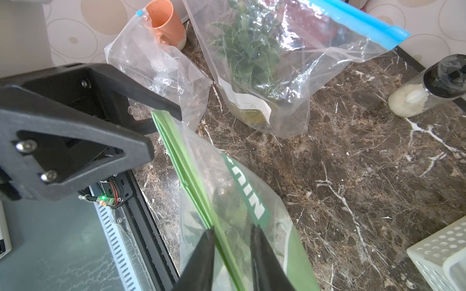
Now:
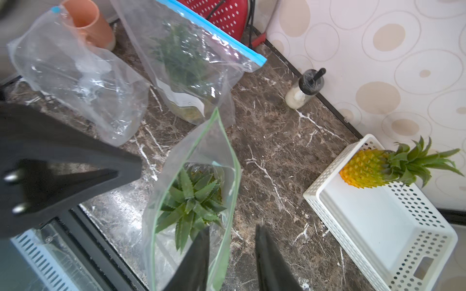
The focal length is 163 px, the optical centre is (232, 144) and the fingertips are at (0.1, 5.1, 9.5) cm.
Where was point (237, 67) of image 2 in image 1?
[337, 54]
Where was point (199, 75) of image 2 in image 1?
[269, 70]
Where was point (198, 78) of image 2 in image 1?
[267, 74]
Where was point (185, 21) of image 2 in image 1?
out of view
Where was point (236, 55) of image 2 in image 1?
[341, 33]
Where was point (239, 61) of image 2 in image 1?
[343, 44]
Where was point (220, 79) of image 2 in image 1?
[303, 75]
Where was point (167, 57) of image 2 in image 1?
[231, 48]
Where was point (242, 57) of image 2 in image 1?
[352, 35]
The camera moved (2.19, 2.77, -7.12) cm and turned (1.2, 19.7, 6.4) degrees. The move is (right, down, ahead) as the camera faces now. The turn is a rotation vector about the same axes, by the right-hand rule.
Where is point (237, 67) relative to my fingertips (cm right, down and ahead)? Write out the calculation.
In image 1: (337, 54)
Lens distortion: small
Corrected for the turn = (337, 54) rotated by (-1.2, -19.7, -6.4) degrees = (261, 63)
Shift in x = 261 − 237 = 24 px
Pixels from centre = 261 − 232 = 29 px
Depth = (focal length × move right − pixels from centre × move ahead) ÷ shift = (163 × 2.19 − 29 × (-7.12)) ÷ 24 = (356.97 − (-206.48)) ÷ 24 = 563.45 ÷ 24 = 23.5 cm
Right of the camera ≈ 0.8 cm
Down from the camera ≈ -10.4 cm
Offset = (right, down, depth) − fingertips = (0.8, -10.4, 23.5) − (0.1, 5.1, 9.5) = (0.7, -15.5, 14.0) cm
If I closed now, would that point be between the fingertips? no
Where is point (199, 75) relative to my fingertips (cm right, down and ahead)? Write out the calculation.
In image 1: (269, 70)
Lens distortion: small
Corrected for the turn = (269, 70) rotated by (-1.2, -19.7, -6.4) degrees = (204, 74)
Shift in x = 204 − 199 = 5 px, too small to triangulate
Depth ≈ 25.2 cm
Right of the camera ≈ -5.0 cm
Down from the camera ≈ -10.0 cm
Offset = (right, down, depth) − fingertips = (-5.0, -10.0, 25.2) − (0.1, 5.1, 9.5) = (-5.1, -15.1, 15.7) cm
If I closed now, would that point be between the fingertips? no
